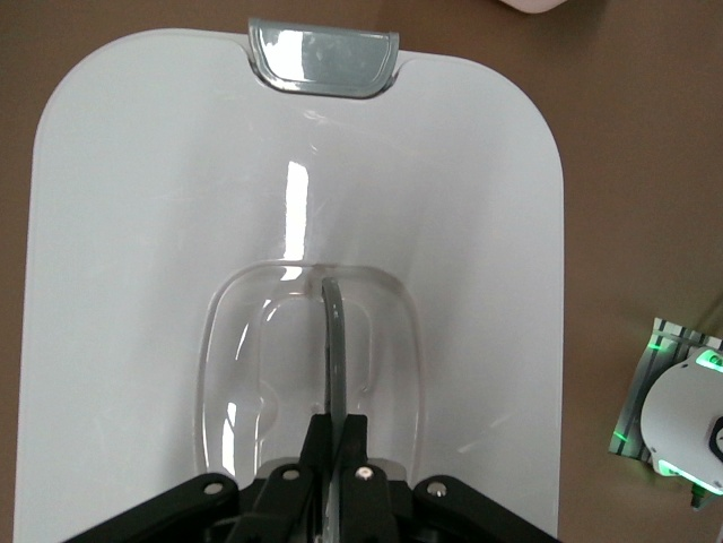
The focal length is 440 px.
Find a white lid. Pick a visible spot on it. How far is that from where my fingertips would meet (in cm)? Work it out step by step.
Where the fingertips would meet: pixel (337, 442), depth ≈ 16.4 cm
White lid: pixel (171, 226), depth ≈ 18.6 cm
Ahead = object depth − fingertip depth = 18.6 − 16.4 = 2.2 cm
Right of the fingertips ≈ -7.2 cm
Down from the fingertips ≈ -8.3 cm
Straight-line distance = √(ahead² + right² + down²) = √(2.2² + (-7.2)² + (-8.3)²) = 11.2 cm
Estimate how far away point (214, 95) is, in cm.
17.9
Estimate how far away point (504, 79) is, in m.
0.193
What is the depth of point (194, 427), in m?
0.190
